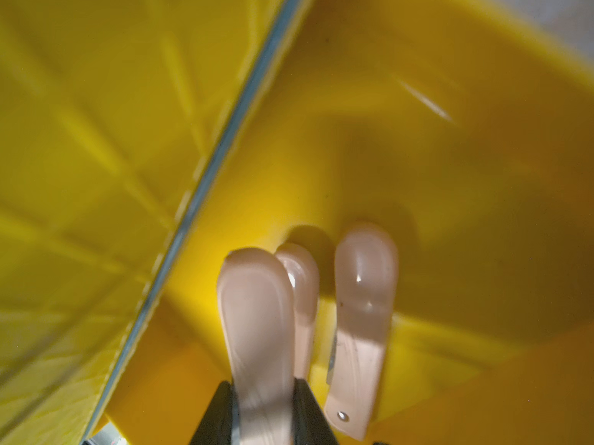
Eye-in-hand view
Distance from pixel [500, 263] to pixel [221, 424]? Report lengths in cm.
Around 10.2 centimetres
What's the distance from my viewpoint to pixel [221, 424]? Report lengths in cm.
Around 6.6 centimetres
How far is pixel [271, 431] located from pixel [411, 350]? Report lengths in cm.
Around 6.9 centimetres
